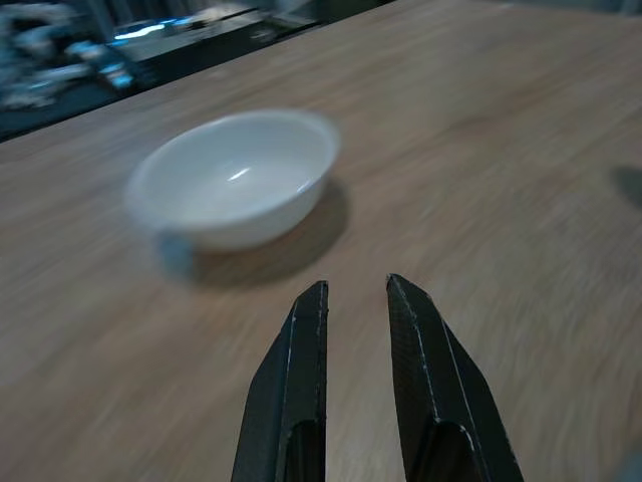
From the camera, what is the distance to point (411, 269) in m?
0.245

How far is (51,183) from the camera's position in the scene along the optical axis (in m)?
0.404

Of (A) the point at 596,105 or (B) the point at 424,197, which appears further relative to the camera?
(A) the point at 596,105

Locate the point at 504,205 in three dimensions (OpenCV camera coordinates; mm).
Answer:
(122, -23, 277)

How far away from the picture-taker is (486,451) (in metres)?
0.062

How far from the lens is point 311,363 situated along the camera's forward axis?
2.94 inches

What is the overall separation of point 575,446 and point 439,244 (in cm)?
12.7

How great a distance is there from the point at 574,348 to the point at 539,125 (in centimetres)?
22.7

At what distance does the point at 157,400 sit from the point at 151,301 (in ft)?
0.230

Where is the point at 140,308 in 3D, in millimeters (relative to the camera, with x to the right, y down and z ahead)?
(-112, 43, 252)

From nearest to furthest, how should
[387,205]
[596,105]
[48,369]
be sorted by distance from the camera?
[48,369]
[387,205]
[596,105]

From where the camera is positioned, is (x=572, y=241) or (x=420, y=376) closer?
(x=420, y=376)

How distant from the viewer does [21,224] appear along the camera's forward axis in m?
0.353

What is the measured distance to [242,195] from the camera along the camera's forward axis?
31.7 centimetres

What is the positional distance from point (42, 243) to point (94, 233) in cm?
4.3

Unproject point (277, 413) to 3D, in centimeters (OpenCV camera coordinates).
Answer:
(-0.7, 2.8, 6.6)

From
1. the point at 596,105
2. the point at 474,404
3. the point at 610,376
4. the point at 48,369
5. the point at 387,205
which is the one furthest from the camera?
the point at 596,105

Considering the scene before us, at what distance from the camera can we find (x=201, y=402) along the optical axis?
7.86 inches

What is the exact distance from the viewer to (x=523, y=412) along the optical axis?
0.574ft

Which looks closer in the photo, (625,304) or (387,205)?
(625,304)

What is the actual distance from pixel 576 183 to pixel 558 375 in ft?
0.515

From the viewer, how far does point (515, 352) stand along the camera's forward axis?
7.70 inches

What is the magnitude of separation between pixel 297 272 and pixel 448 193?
0.126 m
